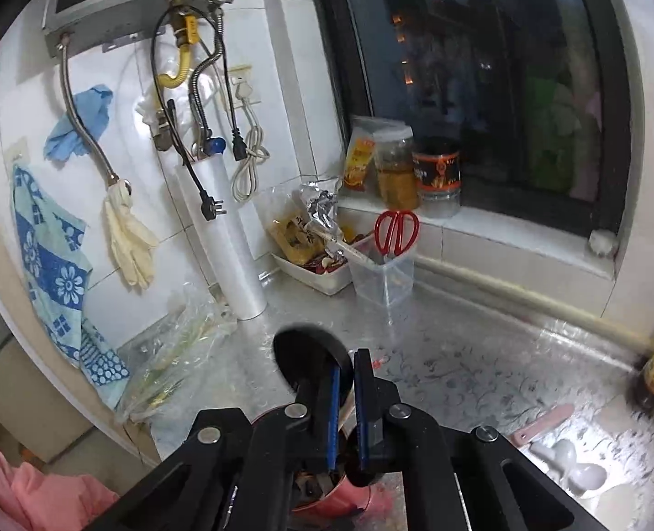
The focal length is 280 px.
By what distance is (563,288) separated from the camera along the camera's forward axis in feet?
0.977

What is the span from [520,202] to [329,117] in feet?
1.427

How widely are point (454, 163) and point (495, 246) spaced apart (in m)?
0.145

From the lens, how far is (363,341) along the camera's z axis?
0.415m

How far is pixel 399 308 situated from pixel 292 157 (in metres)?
0.400

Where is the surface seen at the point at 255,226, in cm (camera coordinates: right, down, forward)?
(-15.3, -8.4, 58.8)

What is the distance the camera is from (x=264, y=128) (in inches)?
21.00

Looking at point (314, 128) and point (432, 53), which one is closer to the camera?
point (432, 53)

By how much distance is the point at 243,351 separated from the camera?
444 millimetres

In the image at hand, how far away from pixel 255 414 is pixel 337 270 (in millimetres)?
277

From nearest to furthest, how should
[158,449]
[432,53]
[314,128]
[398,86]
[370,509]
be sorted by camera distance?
[370,509] < [158,449] < [432,53] < [398,86] < [314,128]

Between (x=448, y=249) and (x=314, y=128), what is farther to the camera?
(x=314, y=128)

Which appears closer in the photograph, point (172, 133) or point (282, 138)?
point (172, 133)

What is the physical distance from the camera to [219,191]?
0.395 meters

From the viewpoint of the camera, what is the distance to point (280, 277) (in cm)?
62.4

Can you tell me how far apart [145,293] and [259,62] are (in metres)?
0.517

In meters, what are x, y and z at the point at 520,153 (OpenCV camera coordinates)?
(0.321, -0.194, 0.362)

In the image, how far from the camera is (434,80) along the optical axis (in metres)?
0.417

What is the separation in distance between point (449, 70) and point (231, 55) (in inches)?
16.50

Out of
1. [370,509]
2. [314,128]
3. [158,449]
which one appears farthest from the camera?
[314,128]

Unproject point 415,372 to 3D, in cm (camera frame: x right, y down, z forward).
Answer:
(11.9, 14.4, 34.4)

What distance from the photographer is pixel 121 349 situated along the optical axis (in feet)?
1.375

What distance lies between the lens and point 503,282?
0.377 metres
